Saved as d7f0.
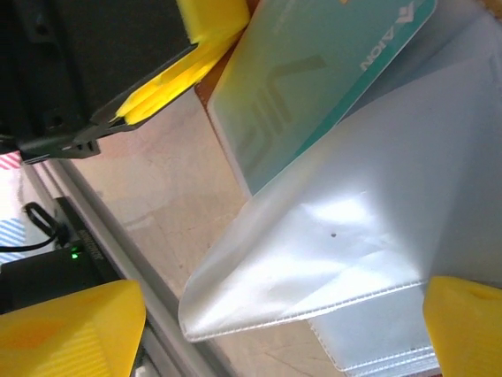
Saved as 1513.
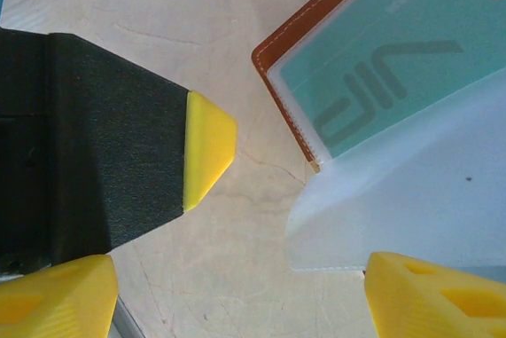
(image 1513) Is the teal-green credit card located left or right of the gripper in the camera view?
right
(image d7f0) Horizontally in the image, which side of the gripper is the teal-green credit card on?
right
